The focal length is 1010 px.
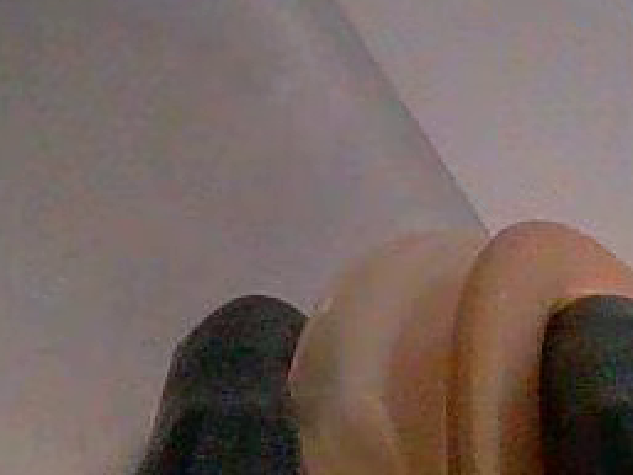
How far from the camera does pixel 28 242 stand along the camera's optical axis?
27.06 inches

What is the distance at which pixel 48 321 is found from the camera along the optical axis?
683 millimetres

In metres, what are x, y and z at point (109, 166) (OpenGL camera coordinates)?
(-0.143, 0.048, -0.703)

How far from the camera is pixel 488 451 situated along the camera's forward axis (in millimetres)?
75

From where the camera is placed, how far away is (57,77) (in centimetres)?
70.5

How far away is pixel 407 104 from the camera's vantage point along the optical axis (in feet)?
2.459

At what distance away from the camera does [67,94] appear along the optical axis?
2.314 ft

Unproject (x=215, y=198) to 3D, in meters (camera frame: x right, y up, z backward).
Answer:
(-0.071, 0.027, -0.712)

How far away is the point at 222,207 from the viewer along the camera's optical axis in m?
0.712

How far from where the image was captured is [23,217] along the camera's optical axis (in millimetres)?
689

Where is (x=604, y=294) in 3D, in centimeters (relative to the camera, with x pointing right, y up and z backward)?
(2.7, -0.5, -9.4)

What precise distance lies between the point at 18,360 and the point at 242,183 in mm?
195

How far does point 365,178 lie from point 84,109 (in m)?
0.203

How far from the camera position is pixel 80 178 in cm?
69.9
